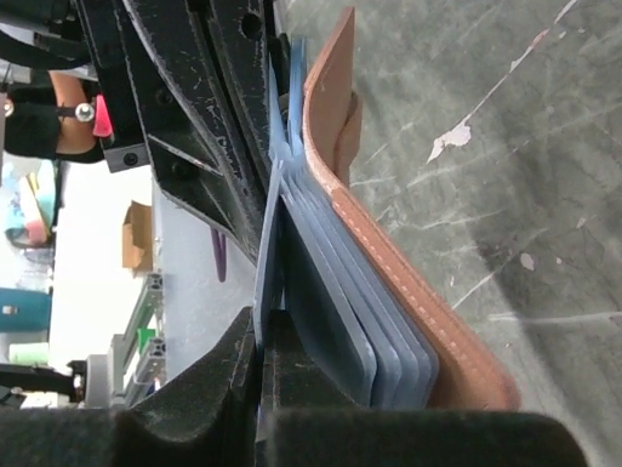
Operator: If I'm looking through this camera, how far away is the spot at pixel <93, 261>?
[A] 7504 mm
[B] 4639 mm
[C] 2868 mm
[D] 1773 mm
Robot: C
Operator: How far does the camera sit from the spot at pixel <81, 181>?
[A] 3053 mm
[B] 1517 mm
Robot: A
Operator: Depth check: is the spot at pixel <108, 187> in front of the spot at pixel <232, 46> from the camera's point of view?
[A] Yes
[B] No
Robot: B
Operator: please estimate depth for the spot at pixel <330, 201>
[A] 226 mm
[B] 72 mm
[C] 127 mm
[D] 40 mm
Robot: C
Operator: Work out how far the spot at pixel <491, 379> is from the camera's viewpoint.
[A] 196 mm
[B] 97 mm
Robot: B
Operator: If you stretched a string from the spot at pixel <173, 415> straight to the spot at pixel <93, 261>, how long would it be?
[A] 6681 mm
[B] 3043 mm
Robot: B
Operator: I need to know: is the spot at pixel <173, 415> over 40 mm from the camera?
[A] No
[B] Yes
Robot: B
